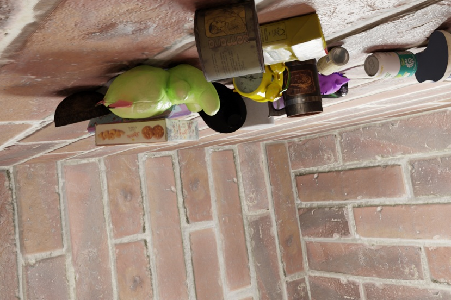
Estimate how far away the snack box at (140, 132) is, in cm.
92.7
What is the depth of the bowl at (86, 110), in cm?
99.9
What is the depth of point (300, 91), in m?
0.976
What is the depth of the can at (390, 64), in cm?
102.7
